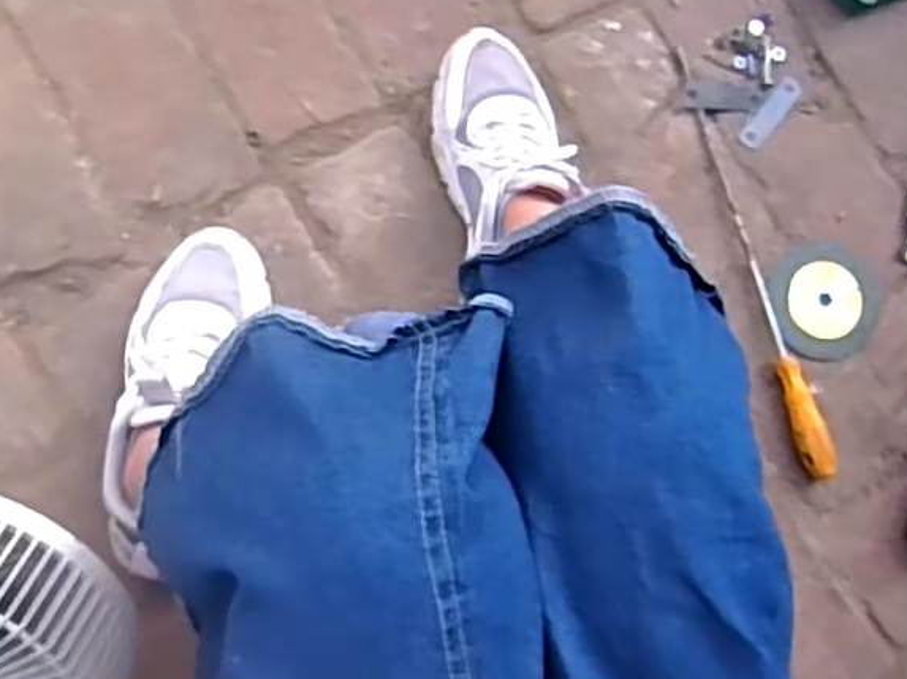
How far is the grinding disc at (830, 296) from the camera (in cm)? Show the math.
Opposite edges: (823, 245), (823, 361)
Actual size ≈ 10.2 cm
Apparent size = 361 - 245 = 116 px
Focal length ≈ 1000 px
Distance from the camera = focal length · actual size / apparent size = 1000 · 10.2 / 116 = 87.9 cm
